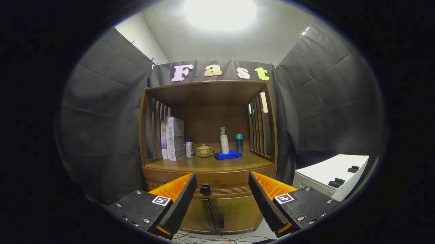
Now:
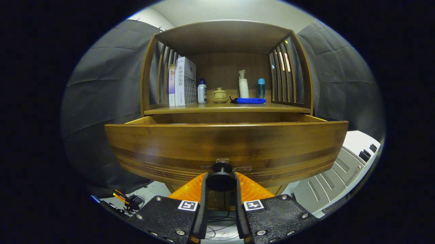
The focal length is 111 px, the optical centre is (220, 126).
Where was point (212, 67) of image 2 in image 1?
[198, 121]
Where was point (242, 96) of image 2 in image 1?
[223, 150]
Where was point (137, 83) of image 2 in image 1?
[131, 124]
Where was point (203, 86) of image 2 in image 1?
[190, 143]
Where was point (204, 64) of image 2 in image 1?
[190, 118]
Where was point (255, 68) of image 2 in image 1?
[235, 120]
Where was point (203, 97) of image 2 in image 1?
[190, 152]
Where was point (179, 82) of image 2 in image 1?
[170, 142]
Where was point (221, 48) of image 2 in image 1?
[205, 103]
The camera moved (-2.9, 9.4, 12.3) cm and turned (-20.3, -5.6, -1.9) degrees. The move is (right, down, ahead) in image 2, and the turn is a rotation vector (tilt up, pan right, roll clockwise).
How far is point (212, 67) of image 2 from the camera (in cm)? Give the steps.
Match in image 1: (198, 121)
Lens distortion: too large to triangulate
Depth ≈ 54.5 cm
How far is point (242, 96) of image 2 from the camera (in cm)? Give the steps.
Match in image 1: (223, 150)
Lens distortion: too large to triangulate
Depth ≈ 50.9 cm
